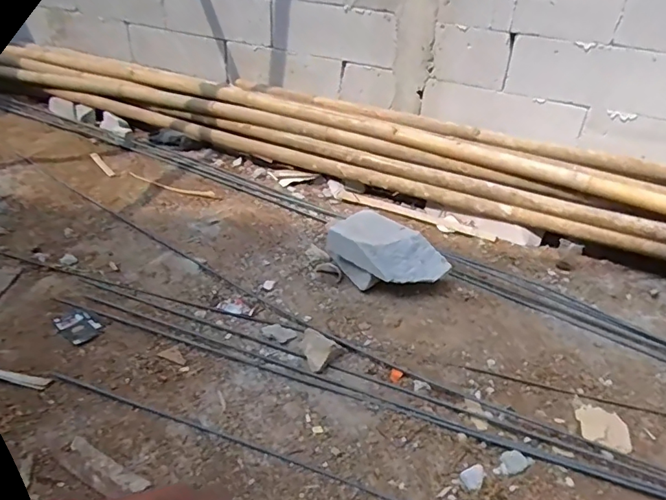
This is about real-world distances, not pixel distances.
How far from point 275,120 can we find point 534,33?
103.1cm

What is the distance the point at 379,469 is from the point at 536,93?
1471 mm

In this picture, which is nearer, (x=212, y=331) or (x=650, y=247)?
(x=212, y=331)

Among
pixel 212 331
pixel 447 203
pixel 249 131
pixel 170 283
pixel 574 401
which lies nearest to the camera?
pixel 574 401

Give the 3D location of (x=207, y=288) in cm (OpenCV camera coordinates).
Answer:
(-37.5, 11.5, 149.3)

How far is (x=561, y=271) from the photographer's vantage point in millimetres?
1621

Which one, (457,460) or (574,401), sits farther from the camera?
(574,401)

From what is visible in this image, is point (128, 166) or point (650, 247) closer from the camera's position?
point (650, 247)

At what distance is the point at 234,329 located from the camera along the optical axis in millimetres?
1345

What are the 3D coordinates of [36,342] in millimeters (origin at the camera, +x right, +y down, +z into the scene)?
(-770, 240, 1295)

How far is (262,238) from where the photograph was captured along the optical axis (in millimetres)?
1719

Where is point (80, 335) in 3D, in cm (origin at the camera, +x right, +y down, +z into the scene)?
(-66.5, 22.5, 131.5)

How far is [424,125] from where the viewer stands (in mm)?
1949

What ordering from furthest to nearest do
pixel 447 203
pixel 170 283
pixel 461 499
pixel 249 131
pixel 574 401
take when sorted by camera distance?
pixel 249 131 > pixel 447 203 > pixel 170 283 > pixel 574 401 > pixel 461 499

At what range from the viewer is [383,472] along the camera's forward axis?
0.990 metres

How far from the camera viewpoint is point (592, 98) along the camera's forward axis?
69.92 inches

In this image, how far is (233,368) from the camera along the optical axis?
4.001 feet

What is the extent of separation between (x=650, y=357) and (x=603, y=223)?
49.5 cm

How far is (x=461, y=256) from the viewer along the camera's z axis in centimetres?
165.3

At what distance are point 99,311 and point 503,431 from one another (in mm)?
1087

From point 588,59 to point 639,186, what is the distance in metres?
0.484

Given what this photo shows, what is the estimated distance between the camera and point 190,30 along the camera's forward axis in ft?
8.244

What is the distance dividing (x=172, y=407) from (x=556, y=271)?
1.226 metres
